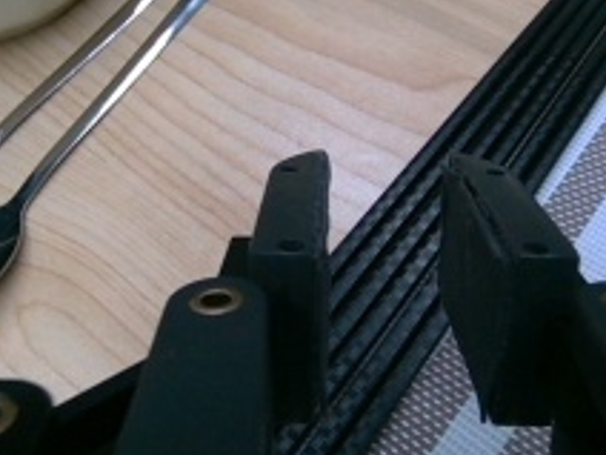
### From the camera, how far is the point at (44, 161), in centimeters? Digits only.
18.8

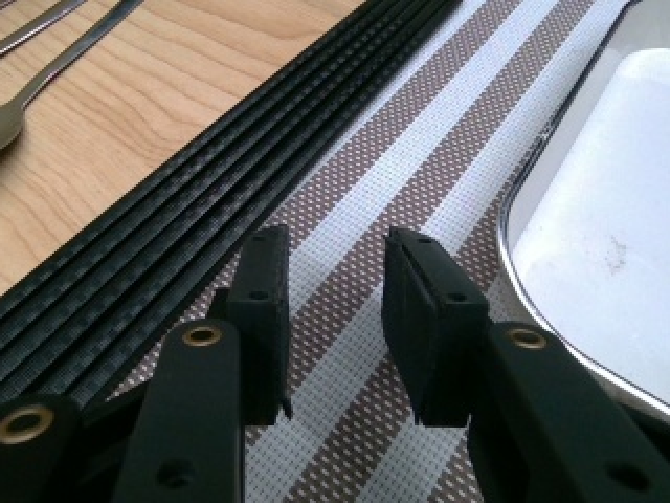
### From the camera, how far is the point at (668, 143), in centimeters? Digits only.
14.6

